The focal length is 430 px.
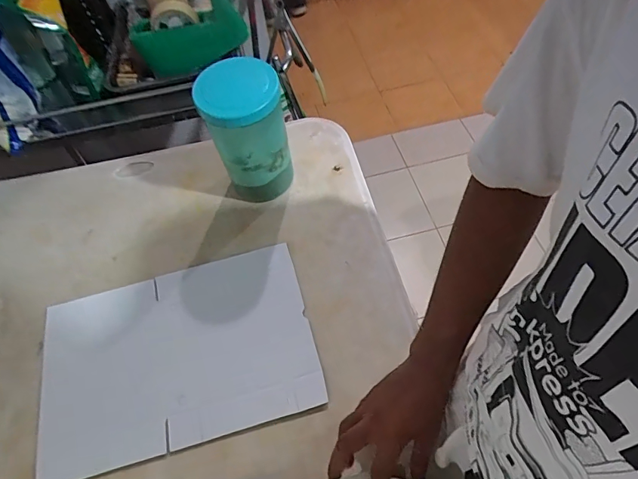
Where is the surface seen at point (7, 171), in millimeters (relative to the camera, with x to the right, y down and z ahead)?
(-576, -125, 790)

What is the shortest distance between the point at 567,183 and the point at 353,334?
1.158 feet

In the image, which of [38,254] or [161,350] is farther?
[38,254]

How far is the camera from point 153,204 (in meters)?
0.681

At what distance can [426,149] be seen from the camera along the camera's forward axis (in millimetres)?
1699

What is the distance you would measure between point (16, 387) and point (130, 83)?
532 mm

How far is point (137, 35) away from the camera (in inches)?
29.89

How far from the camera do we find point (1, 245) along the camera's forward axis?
63.5cm

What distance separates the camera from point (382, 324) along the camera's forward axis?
560 mm

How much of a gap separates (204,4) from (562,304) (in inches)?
31.86

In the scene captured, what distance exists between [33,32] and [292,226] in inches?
20.65

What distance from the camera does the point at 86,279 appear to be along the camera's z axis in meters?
0.637

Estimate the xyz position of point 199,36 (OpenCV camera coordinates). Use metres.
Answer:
(-0.225, -0.382, 0.805)

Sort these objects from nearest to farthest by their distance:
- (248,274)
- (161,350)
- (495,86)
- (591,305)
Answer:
(591,305) < (495,86) < (161,350) < (248,274)

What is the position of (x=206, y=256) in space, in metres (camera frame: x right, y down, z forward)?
(-0.173, 0.026, 0.658)

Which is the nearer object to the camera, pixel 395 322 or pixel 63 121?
pixel 395 322

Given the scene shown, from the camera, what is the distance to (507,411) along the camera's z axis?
28.4 centimetres

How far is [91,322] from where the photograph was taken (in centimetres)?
56.9

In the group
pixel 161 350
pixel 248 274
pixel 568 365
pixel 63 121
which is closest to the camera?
pixel 568 365

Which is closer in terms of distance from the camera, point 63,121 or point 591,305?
point 591,305

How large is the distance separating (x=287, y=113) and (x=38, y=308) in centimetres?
54.7

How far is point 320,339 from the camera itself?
56.4cm

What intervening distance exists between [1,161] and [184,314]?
0.499 m
